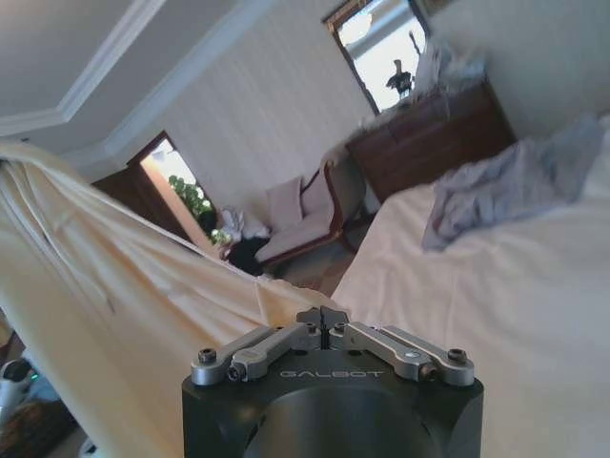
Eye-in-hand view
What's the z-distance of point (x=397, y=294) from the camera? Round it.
Roughly 93 centimetres
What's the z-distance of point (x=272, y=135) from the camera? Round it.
Roughly 398 centimetres
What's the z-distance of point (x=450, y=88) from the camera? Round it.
Roughly 266 centimetres
